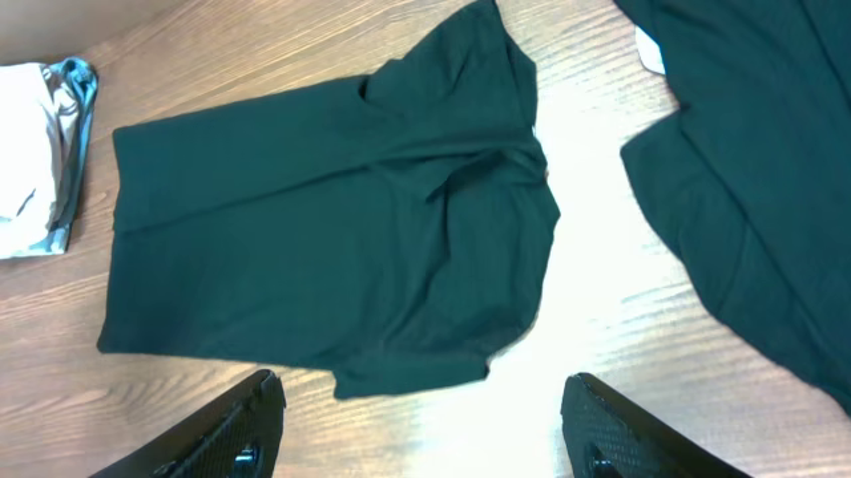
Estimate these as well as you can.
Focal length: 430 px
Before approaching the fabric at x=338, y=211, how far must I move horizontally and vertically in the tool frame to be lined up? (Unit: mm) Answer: Left 101 millimeters and down 113 millimeters
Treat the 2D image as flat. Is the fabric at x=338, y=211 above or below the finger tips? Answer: Above
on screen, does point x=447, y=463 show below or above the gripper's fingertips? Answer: Below
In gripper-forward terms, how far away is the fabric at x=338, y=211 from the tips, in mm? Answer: 403 millimeters
